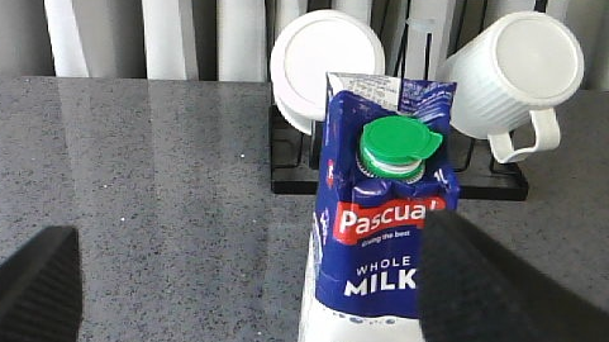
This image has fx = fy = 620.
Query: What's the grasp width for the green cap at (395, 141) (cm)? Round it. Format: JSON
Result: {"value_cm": 3}
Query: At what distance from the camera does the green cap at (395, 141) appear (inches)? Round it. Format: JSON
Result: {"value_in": 11}
